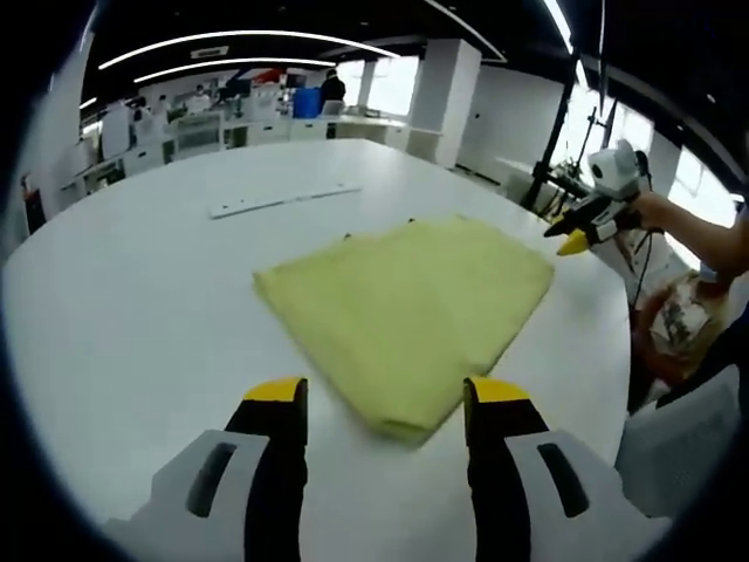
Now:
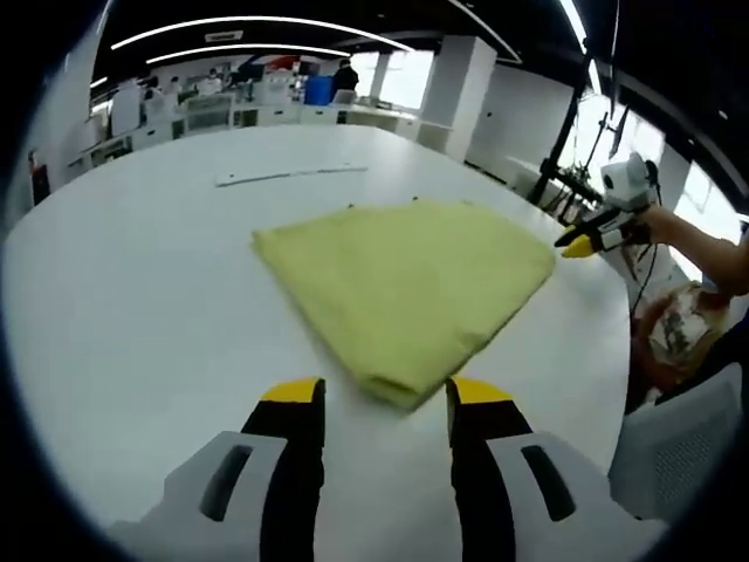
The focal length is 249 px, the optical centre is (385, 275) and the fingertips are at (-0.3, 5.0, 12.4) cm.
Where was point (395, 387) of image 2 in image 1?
[404, 426]
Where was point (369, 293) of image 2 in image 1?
[372, 331]
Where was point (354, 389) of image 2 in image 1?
[363, 428]
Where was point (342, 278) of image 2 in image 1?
[345, 317]
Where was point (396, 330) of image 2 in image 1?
[401, 368]
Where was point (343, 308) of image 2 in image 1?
[348, 347]
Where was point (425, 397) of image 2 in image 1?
[434, 430]
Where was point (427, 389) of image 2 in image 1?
[435, 423]
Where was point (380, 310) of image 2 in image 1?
[385, 349]
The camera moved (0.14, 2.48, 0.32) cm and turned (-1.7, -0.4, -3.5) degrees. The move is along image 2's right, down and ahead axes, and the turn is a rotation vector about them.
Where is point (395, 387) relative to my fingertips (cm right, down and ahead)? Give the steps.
Match in image 1: (404, 426)
Lens distortion: too large to triangulate
Depth ≈ 13.4 cm
Right of the camera ≈ 0.6 cm
Down from the camera ≈ 6.5 cm
From the fingertips = (right, down, depth) − fingertips = (0.6, 6.5, 13.4) − (-0.3, 5.0, 12.4) = (0.9, 1.5, 1.0) cm
Between the fingers? maybe
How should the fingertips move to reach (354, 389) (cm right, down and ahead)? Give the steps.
Match in image 1: (363, 428)
Lens distortion: too large to triangulate
Depth ≈ 13.9 cm
Right of the camera ≈ -1.9 cm
Down from the camera ≈ 6.9 cm
From the fingertips = (right, down, depth) − fingertips = (-1.9, 6.9, 13.9) − (-0.3, 5.0, 12.4) = (-1.6, 1.9, 1.5) cm
Between the fingers? no
